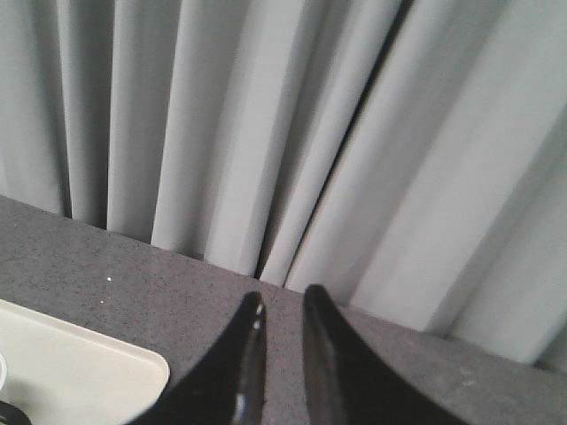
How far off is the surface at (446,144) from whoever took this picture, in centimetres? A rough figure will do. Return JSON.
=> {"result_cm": 58}
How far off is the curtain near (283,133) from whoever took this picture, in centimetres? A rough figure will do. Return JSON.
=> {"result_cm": 60}
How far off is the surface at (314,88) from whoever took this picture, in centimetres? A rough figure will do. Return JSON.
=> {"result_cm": 58}
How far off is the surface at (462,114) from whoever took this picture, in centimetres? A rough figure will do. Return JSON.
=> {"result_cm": 56}
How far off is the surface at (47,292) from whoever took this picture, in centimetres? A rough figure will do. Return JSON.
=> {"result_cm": 61}
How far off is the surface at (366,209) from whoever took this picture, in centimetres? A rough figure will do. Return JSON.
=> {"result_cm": 64}
